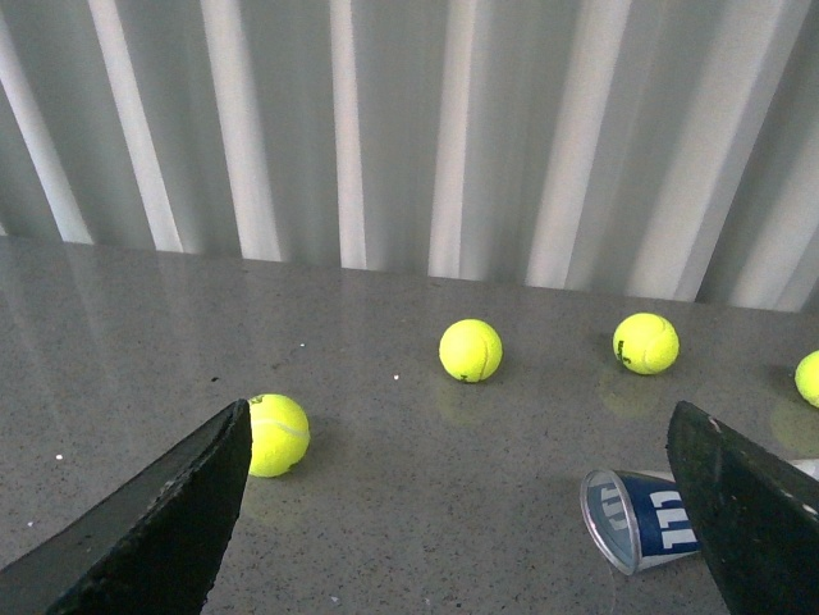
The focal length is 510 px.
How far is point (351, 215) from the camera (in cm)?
72.5
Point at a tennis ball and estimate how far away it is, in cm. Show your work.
Position in the image: (470, 351)
Opposite edges: (448, 328), (491, 372)
Size in pixels = √((491 - 448)² + (372 - 328)²) = 62 px
Actual size ≈ 6.4 cm
Depth = focal length · actual size / size in pixels = 510 · 6.4 / 62 = 52.6 cm
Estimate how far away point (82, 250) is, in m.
0.80
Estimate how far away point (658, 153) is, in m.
0.65
